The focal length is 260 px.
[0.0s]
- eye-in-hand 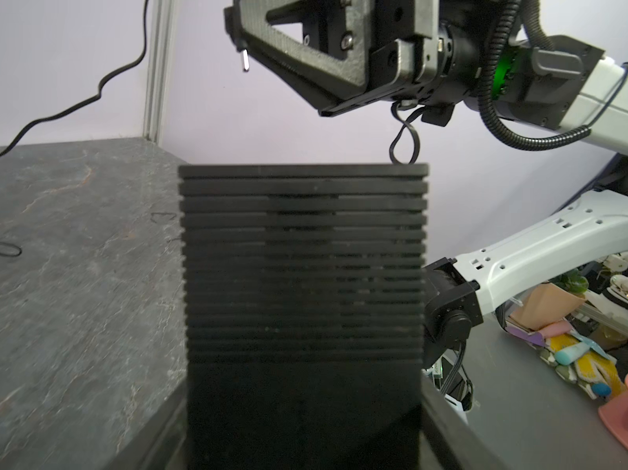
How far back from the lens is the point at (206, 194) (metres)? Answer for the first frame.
0.063 m
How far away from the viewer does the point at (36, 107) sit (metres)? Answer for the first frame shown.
0.477 m
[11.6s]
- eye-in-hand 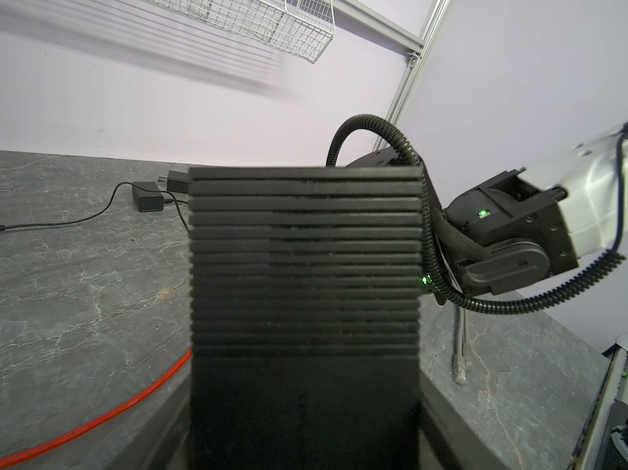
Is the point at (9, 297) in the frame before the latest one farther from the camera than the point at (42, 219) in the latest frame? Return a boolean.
false
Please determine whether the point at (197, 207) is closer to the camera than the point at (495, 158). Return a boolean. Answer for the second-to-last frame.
true
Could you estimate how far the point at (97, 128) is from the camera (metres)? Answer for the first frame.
0.603 m
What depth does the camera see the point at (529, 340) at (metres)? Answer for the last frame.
0.482 m
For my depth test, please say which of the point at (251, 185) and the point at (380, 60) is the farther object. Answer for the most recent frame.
the point at (380, 60)
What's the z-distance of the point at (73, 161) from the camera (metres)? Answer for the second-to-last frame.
0.479 m
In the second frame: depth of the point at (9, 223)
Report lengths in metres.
0.307 m
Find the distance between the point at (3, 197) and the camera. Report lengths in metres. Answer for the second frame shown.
0.336 m
